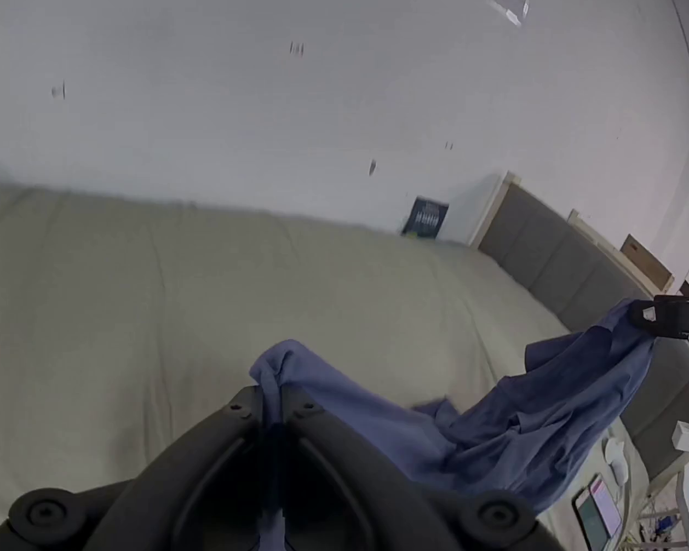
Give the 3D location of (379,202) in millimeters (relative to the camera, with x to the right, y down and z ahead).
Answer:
(128, -250, 1073)

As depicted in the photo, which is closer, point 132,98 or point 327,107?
point 132,98

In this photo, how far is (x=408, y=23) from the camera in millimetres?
716

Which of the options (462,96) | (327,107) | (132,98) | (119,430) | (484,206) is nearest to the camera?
(119,430)

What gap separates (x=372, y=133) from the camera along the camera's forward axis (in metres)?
0.91

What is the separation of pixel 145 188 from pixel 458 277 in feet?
3.21

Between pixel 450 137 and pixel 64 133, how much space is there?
1236 mm

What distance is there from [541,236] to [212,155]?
1.12m

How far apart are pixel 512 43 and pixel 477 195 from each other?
2.045 feet

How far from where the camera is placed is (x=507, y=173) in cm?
116.5

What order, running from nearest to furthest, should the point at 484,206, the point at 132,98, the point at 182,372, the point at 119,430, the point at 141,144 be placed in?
the point at 119,430 < the point at 182,372 < the point at 132,98 < the point at 141,144 < the point at 484,206

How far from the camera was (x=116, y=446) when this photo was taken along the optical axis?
259mm

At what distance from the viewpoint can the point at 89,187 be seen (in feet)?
2.18

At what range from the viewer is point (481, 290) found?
0.93 metres

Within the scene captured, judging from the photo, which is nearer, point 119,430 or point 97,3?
point 119,430

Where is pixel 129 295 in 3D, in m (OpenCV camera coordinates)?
(-0.356, 0.040, 0.435)

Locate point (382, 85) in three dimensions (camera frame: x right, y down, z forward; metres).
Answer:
(0.137, -0.557, 0.817)

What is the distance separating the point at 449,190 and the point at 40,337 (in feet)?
4.18

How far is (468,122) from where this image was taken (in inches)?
39.15

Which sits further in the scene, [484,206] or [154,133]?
[484,206]

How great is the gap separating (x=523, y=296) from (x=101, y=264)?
1185 millimetres

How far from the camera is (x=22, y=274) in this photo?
34.1 cm

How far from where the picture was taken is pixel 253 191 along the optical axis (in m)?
0.88
